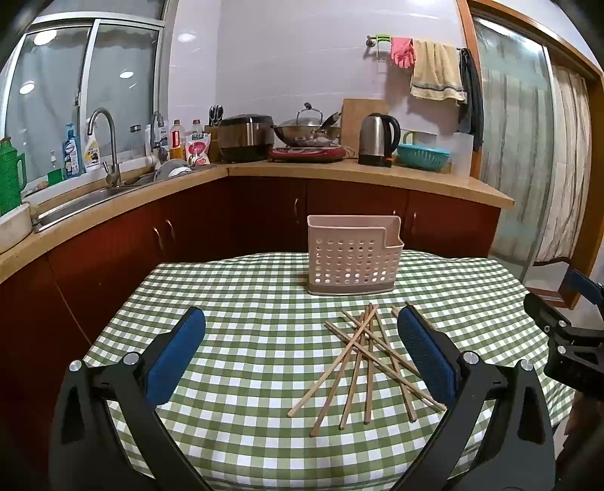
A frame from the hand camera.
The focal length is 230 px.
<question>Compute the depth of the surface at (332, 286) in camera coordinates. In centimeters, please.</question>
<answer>44.7 centimeters</answer>
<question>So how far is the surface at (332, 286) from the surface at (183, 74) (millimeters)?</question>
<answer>1568 millimeters</answer>
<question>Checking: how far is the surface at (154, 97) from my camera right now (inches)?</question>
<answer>40.8 inches</answer>
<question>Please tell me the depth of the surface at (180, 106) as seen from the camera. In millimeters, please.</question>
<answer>1143 millimeters</answer>
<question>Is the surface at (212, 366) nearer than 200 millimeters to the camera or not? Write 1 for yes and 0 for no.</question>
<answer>0</answer>
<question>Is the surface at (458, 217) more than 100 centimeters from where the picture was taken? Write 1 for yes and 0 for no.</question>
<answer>0</answer>
